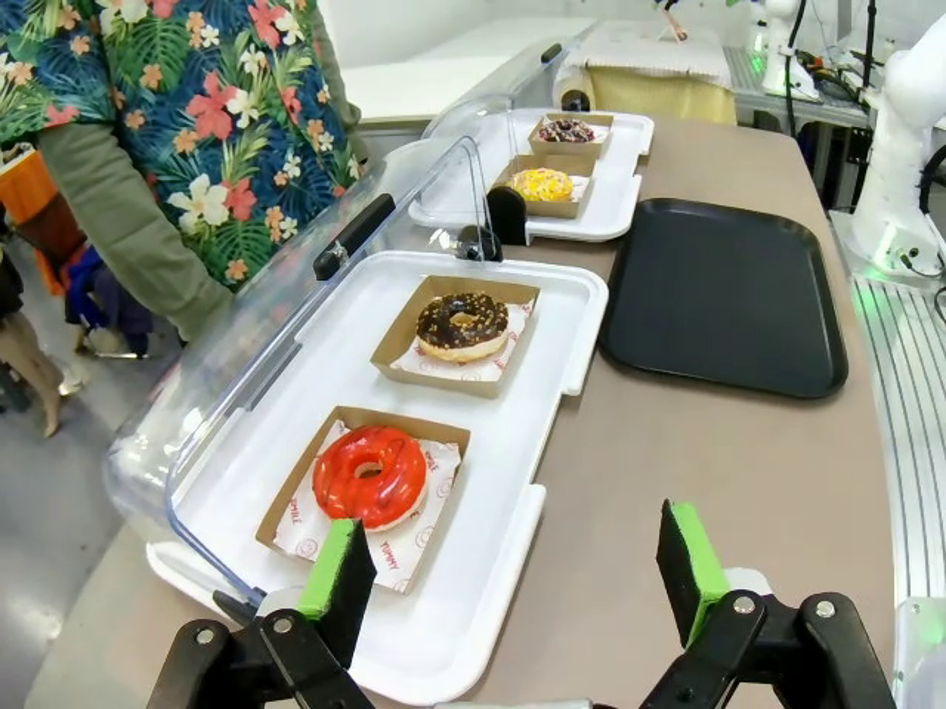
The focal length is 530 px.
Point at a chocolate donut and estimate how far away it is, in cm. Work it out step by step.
Position in the image: (461, 325)
Edges: (417, 327), (507, 327)
Size in pixels = 507 - 417 = 90 px
Physical size: about 9.0 cm
Distance = focal length * physical size / size in pixels = 530 * 9.0 / 90 = 53.0 cm
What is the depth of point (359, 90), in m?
1.413
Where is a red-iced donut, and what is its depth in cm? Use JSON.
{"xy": [370, 479], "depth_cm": 40.5}
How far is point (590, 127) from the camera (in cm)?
85.4
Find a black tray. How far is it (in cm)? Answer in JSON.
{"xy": [720, 294], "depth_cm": 55.6}
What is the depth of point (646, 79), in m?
1.653
